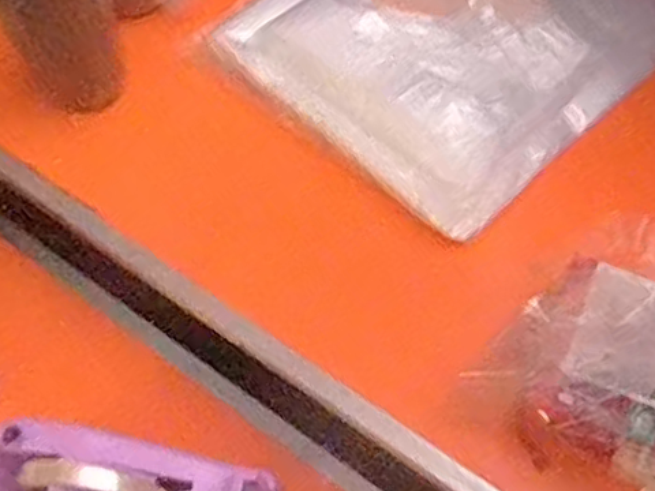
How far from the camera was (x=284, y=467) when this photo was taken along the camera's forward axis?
1.938 feet

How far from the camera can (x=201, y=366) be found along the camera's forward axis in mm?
633

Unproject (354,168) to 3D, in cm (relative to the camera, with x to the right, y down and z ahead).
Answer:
(2.1, -6.1, 61.8)

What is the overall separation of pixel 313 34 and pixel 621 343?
34.2cm

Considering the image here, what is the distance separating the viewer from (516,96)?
599 mm

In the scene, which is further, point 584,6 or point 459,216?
point 584,6

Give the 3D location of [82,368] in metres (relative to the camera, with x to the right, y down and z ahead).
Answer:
(-0.234, 0.118, 0.750)

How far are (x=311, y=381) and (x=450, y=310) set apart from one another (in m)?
0.13

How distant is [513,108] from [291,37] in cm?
18.6

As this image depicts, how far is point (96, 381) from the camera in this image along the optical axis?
743 mm

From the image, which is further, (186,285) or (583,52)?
(583,52)

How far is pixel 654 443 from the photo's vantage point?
437 mm

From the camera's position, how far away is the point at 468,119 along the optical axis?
57.4cm

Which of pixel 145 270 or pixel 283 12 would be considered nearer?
pixel 145 270

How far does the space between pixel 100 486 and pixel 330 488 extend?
179 millimetres

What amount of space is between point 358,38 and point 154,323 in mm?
290

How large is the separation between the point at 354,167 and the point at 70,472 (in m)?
0.30

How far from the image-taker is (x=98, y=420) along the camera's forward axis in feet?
2.39

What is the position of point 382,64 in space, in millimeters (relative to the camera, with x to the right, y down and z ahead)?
(43, -141, 614)

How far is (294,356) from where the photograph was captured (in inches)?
21.11

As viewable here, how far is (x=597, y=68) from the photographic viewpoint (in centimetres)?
63.2
